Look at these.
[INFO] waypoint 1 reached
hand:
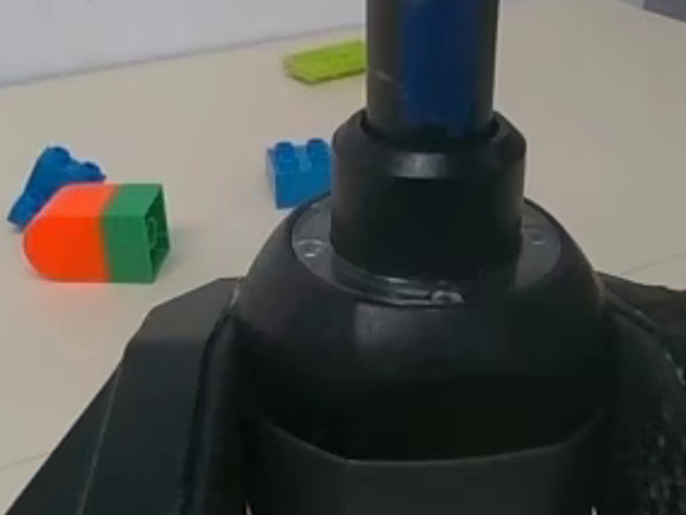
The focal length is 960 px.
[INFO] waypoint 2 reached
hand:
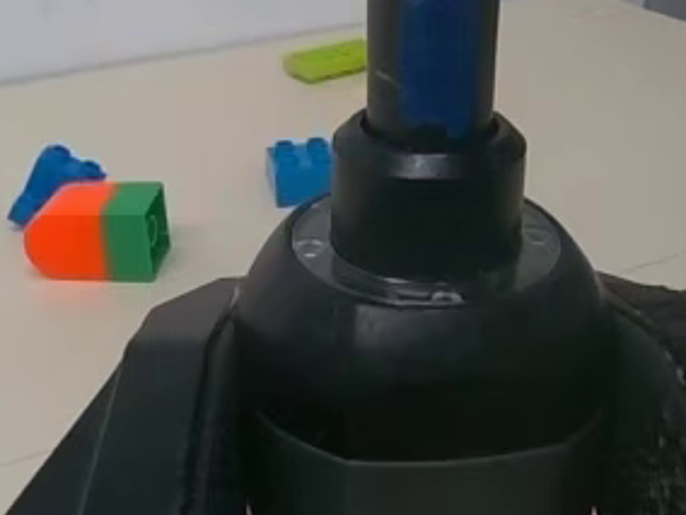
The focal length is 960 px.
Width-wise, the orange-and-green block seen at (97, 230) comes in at 6 centimetres.
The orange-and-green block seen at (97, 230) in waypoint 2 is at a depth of 37 centimetres.
